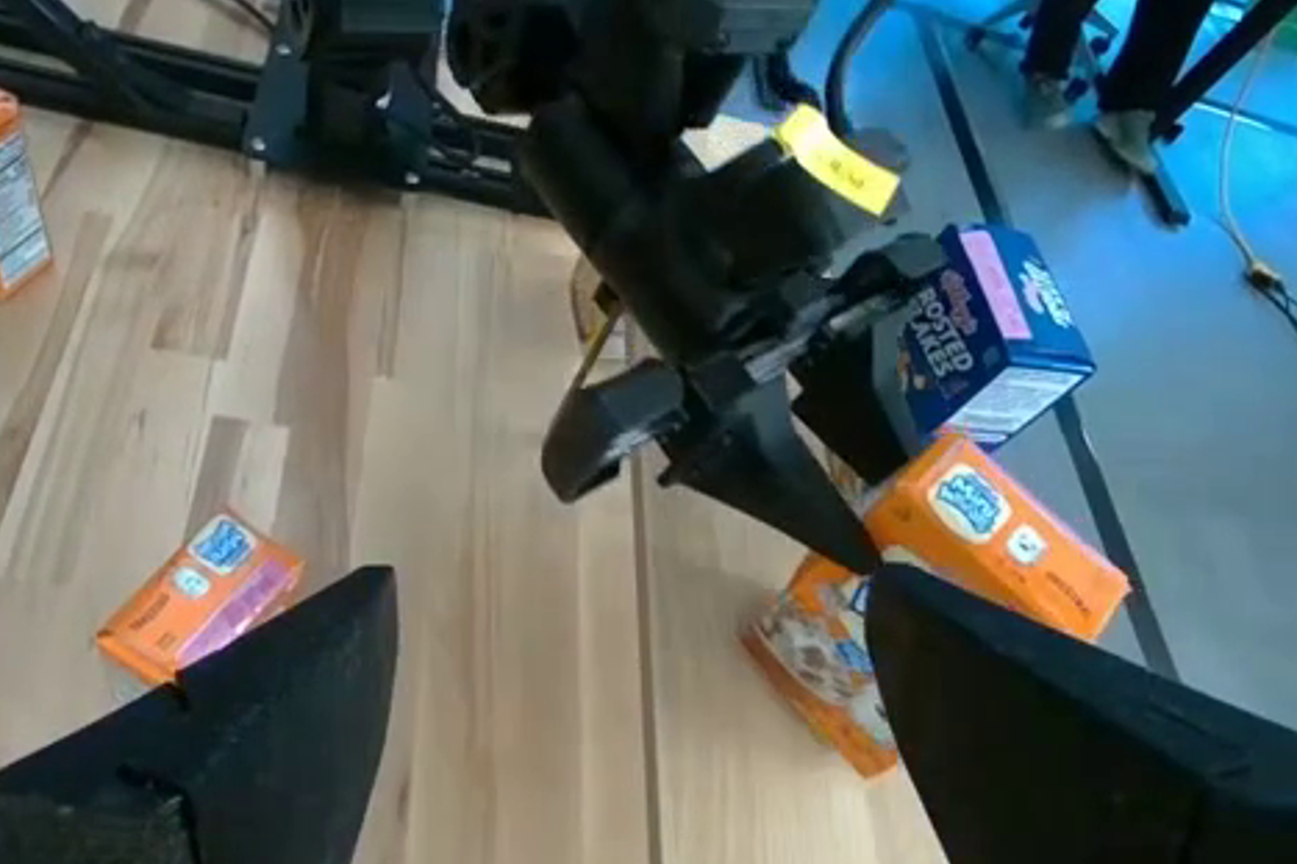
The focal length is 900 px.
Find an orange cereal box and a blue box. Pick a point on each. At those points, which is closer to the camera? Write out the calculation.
Orange cereal box: at (951, 512), depth ~ 27.9 cm
Blue box: at (995, 356), depth ~ 34.2 cm
Compare the depths: 27.9 < 34.2
Closer: orange cereal box
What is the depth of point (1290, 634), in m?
1.966
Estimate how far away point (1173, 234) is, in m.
2.750
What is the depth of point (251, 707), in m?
0.070
